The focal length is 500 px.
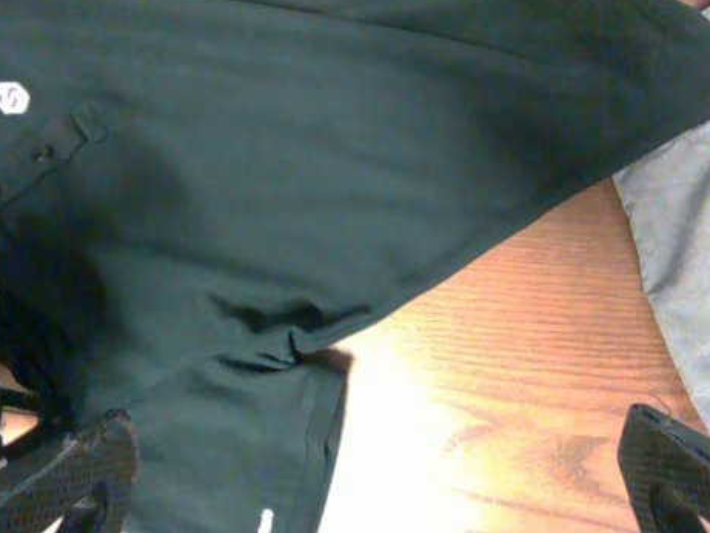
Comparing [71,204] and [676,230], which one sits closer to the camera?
[676,230]

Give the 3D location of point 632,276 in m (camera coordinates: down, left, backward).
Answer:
(0.007, -0.190, -0.335)

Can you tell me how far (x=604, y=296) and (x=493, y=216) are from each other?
93 millimetres

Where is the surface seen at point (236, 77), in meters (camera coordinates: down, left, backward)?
(-0.133, 0.083, -0.355)

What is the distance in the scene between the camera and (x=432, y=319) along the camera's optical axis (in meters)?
0.340

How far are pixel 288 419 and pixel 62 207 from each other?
0.221 metres

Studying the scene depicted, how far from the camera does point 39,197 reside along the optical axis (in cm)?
36.5

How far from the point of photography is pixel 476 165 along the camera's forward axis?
0.339 metres

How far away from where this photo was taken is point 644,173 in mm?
330

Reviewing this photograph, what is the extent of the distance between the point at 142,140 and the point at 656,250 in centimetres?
36.4

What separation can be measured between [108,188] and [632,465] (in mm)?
364

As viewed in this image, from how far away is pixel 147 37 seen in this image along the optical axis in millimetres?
361

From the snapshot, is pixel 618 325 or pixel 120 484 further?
pixel 618 325

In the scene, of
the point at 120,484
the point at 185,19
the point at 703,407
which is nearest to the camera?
the point at 120,484

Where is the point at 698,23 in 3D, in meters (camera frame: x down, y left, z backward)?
(-0.155, -0.220, -0.309)

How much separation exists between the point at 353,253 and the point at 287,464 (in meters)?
0.149

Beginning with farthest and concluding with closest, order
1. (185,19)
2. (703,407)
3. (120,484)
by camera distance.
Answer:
(185,19), (703,407), (120,484)

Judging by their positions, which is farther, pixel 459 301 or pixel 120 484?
pixel 459 301

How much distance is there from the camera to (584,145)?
330mm

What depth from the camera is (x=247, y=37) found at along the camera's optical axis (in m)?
0.354

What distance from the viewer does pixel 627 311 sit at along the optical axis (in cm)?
33.3

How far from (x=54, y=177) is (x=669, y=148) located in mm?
430

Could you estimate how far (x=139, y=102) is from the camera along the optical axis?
36.1 centimetres
